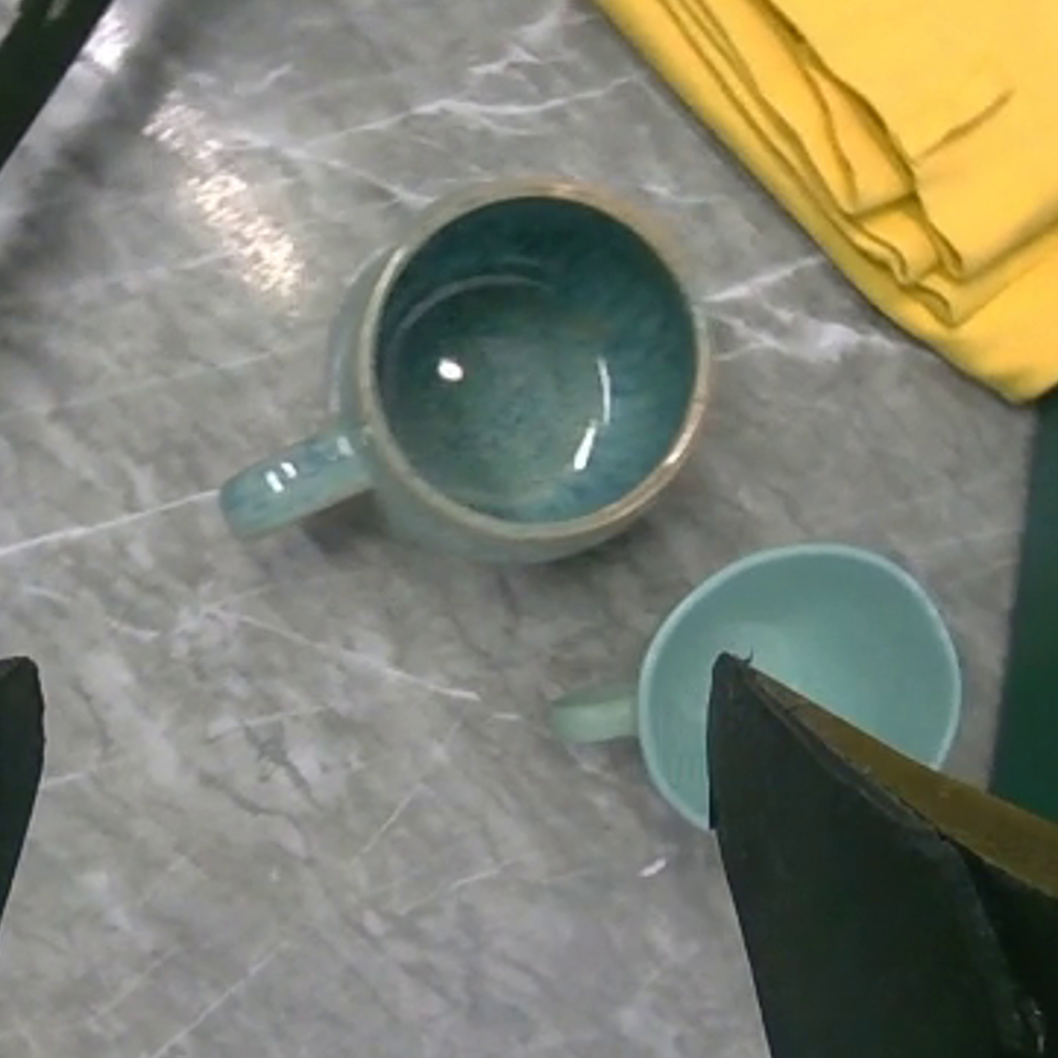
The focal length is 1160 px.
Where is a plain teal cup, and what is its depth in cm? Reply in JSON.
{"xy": [833, 622], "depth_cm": 35.6}
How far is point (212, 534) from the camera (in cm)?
37.3
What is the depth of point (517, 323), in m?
0.369
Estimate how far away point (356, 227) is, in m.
0.375
